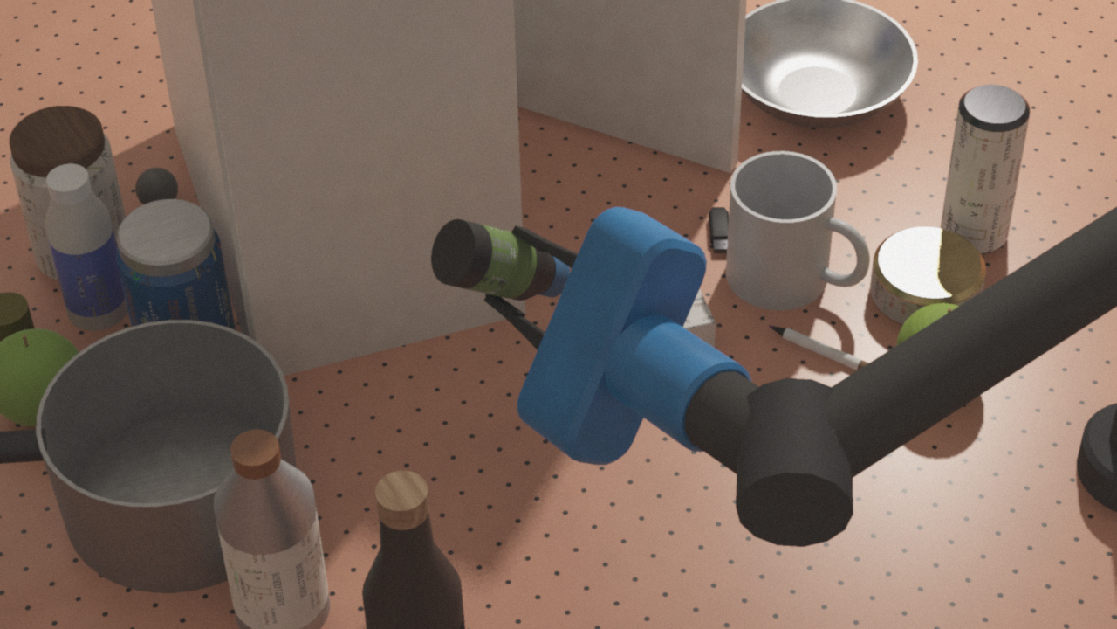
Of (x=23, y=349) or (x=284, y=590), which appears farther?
(x=23, y=349)

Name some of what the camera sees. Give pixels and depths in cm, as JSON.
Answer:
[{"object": "ball", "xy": [155, 185], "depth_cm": 173.2}, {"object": "jar", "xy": [173, 265], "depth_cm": 153.6}]

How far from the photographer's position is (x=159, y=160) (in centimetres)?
179.8

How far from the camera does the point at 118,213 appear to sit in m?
1.677

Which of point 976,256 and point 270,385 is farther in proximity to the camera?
point 976,256

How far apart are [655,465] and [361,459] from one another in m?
0.211

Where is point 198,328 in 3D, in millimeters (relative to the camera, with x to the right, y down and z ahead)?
(-253, 10, 1535)

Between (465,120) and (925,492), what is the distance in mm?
415

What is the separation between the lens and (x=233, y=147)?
1461 mm

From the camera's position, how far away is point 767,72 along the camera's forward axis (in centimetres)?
185.4

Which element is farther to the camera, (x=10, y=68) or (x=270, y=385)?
(x=10, y=68)

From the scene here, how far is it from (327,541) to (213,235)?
23.5 centimetres

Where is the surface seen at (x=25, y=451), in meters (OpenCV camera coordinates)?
(-0.356, 0.091, 1.457)

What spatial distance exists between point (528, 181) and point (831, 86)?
0.278 meters

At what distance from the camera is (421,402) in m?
1.605

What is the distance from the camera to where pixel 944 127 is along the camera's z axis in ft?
5.941

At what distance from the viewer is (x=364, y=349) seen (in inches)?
64.38

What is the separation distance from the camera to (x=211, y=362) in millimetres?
1556
